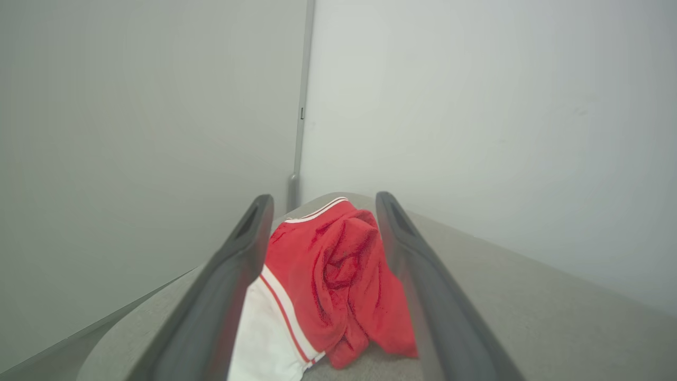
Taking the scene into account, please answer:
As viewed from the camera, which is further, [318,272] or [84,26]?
[84,26]

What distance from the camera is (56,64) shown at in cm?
34.0

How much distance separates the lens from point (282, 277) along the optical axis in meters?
0.31

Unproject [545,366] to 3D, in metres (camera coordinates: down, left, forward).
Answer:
(0.187, -0.212, 0.247)

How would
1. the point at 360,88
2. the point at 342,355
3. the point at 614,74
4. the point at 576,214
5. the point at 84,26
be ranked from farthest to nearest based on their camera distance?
the point at 360,88 → the point at 576,214 → the point at 614,74 → the point at 84,26 → the point at 342,355

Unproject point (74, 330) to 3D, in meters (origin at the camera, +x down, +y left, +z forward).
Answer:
(0.291, 0.511, 0.471)

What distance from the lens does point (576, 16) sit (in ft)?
1.50

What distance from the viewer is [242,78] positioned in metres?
0.60

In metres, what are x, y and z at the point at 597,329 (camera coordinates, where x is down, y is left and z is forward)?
(0.182, -0.323, 0.297)

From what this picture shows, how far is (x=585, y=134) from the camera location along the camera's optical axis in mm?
494

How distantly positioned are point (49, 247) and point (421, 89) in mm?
795

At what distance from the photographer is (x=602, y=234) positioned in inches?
20.39

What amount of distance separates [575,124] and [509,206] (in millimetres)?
213

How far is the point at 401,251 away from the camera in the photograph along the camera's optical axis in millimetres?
76

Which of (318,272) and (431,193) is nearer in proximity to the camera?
(318,272)

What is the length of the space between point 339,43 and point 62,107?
1.995 feet

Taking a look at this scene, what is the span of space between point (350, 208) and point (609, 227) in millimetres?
568

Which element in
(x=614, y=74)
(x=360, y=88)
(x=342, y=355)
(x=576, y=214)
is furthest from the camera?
(x=360, y=88)

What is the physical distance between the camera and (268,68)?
25.72 inches

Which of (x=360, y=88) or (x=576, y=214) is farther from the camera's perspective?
(x=360, y=88)

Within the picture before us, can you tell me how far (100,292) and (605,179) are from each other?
3.405 feet

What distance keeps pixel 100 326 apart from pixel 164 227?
0.783 ft

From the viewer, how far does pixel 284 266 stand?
32.1 cm
